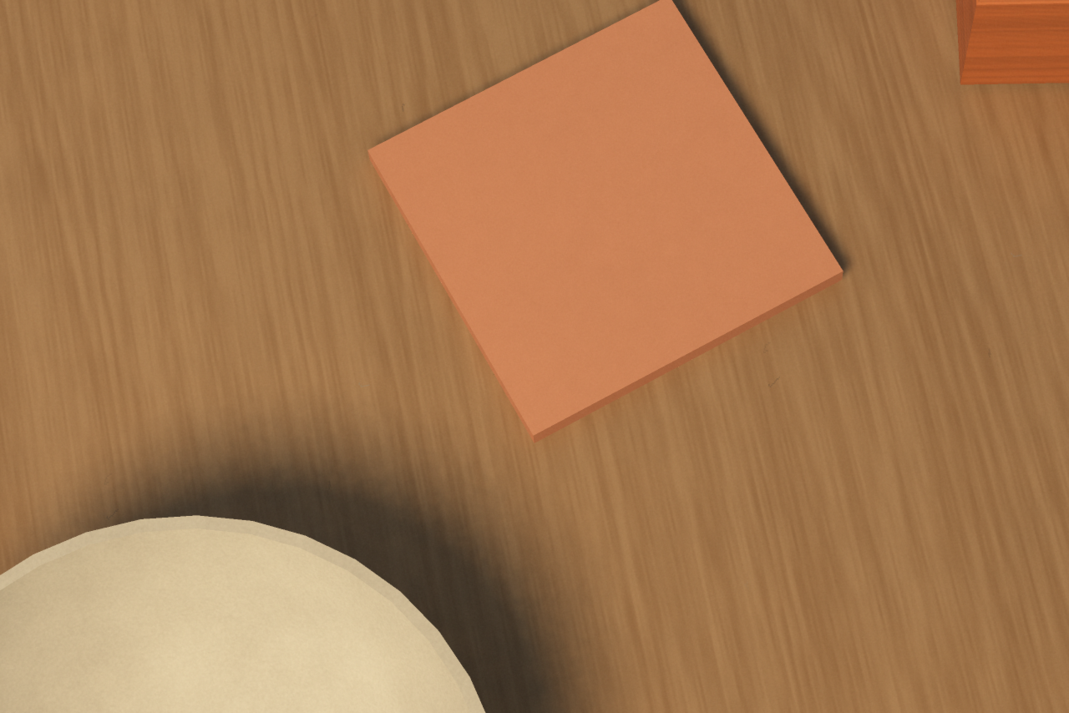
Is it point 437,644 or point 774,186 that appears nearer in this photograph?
point 437,644

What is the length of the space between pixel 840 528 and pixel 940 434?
0.03m

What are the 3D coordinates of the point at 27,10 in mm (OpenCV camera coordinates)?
(-126, -86, 784)

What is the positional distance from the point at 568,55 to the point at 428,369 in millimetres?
86

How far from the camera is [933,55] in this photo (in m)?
0.77

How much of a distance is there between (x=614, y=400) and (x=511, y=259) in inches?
1.66

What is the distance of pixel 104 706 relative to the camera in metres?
0.71

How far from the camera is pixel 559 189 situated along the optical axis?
755mm

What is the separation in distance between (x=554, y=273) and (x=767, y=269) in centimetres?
5.0

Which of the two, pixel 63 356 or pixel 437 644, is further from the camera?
pixel 63 356

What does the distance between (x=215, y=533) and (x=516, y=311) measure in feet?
0.32

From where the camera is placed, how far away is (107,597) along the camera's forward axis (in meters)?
0.70

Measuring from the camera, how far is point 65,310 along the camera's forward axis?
756 millimetres

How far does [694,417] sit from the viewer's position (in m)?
0.74

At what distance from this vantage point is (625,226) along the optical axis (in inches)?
29.57

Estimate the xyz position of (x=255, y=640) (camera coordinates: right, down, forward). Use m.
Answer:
(-0.063, 0.064, 0.709)

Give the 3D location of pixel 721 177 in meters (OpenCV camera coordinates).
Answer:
(0.045, -0.043, 0.755)

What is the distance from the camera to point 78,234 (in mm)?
763

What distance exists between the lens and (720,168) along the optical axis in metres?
0.76

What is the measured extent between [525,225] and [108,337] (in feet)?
0.34
